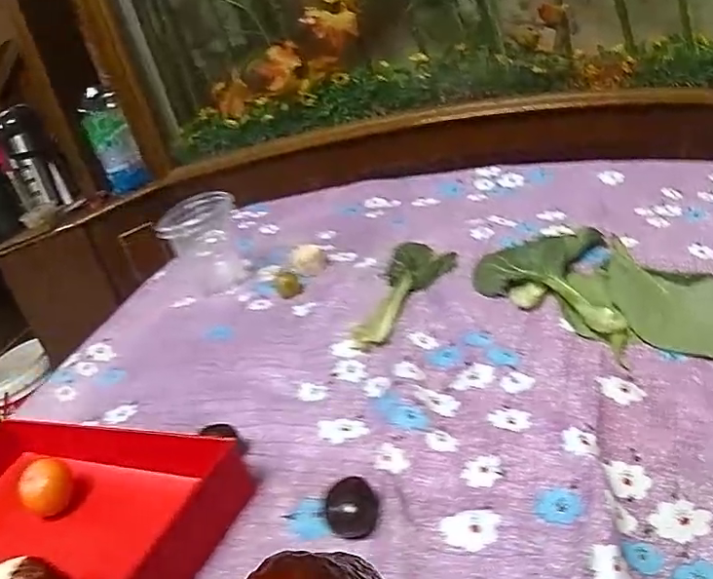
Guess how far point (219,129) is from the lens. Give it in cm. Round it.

153 cm.

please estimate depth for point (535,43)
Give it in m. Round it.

Point (535,43) sits about 1.26 m away.

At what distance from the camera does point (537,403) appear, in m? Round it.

Its depth is about 0.31 m.

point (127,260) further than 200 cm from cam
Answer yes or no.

no

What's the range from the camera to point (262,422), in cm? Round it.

Looks like 35 cm.

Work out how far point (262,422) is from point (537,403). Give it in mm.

163 mm

